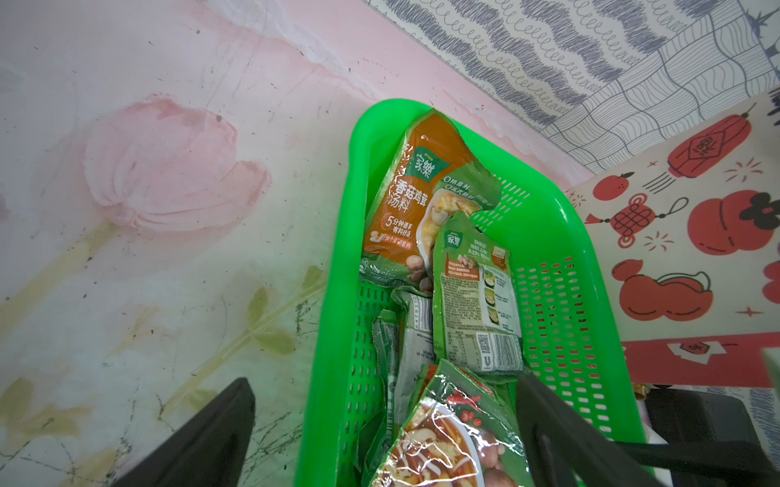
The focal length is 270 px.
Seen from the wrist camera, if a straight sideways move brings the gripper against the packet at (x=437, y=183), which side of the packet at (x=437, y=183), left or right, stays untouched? right
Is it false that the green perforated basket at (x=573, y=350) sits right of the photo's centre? no
